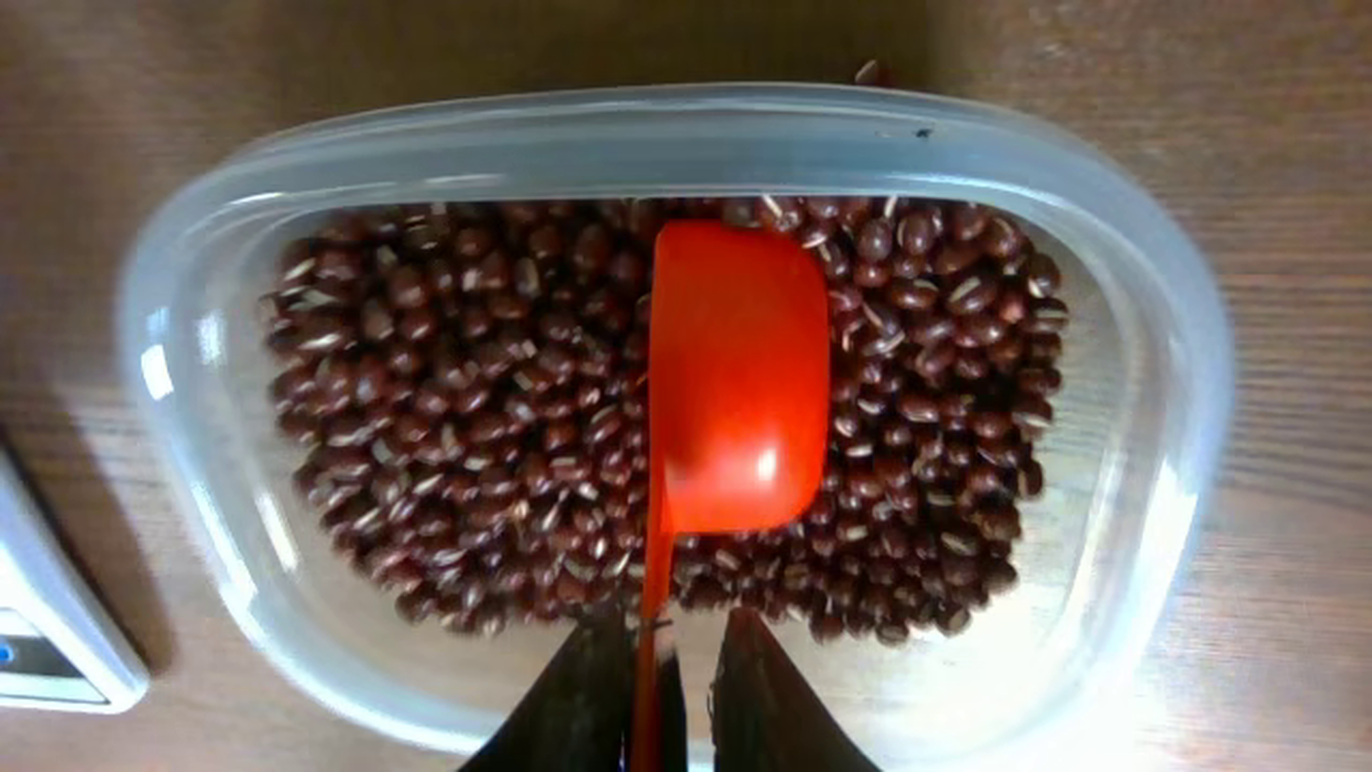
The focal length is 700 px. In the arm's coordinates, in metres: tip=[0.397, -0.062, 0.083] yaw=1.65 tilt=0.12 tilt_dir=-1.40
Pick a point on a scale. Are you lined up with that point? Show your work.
Scale: at (52, 642)
Spot straight below the gripper: (698, 529)
Gap right in the image ≈ -0.226 m
Gap up in the image ≈ -0.107 m
Image right, in the arm's axes = (cos(yaw), sin(yaw)) = (cos(1.65), sin(1.65)) = (-0.079, 0.997)
Image up, in the arm's axes = (-sin(yaw), cos(yaw)) = (-0.997, -0.079)
Move = gap right · image right + gap up · image up = -0.226 · (-0.079, 0.997) + (-0.107) · (-0.997, -0.079) = (0.125, -0.217) m
Target = tip + move = (0.397, -0.062) + (0.125, -0.217) = (0.522, -0.279) m
Distance to move = √(0.125² + (-0.217)²) = 0.250 m
Lined up (within 0.02 m)? 0.250 ≥ 0.02, so no
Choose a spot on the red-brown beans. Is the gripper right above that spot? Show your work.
Red-brown beans: at (449, 429)
Spot straight below the gripper: (698, 529)
Gap right in the image ≈ -0.047 m
Gap up in the image ≈ 0.011 m
Image right, in the arm's axes = (cos(yaw), sin(yaw)) = (cos(1.65), sin(1.65)) = (-0.079, 0.997)
Image up, in the arm's axes = (-sin(yaw), cos(yaw)) = (-0.997, -0.079)
Move = gap right · image right + gap up · image up = -0.047 · (-0.079, 0.997) + 0.011 · (-0.997, -0.079) = (-0.007, -0.048) m
Target = tip + move = (0.397, -0.062) + (-0.007, -0.048) = (0.390, -0.110) m
Distance to move = √((-0.007)² + (-0.048)²) = 0.049 m
Lined up (within 0.02 m)? 0.049 ≥ 0.02, so no
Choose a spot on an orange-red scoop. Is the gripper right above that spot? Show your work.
Orange-red scoop: at (736, 376)
Spot straight below the gripper: (698, 529)
Gap right in the image ≈ 0.005 m
Gap up in the image ≈ 0.028 m
Image right, in the arm's axes = (cos(yaw), sin(yaw)) = (cos(1.65), sin(1.65)) = (-0.079, 0.997)
Image up, in the arm's axes = (-sin(yaw), cos(yaw)) = (-0.997, -0.079)
Move = gap right · image right + gap up · image up = 0.005 · (-0.079, 0.997) + 0.028 · (-0.997, -0.079) = (-0.028, 0.003) m
Target = tip + move = (0.397, -0.062) + (-0.028, 0.003) = (0.369, -0.059) m
Distance to move = √((-0.028)² + 0.003²) = 0.028 m
Lined up (within 0.02 m)? 0.028 ≥ 0.02, so no
